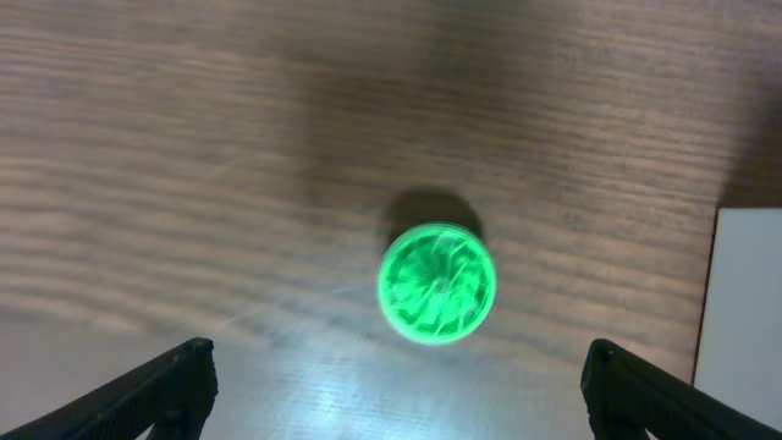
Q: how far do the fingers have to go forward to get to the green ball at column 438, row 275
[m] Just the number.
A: 0.072
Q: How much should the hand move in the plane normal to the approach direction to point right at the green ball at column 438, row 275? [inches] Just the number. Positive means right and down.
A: +0.8, +0.9
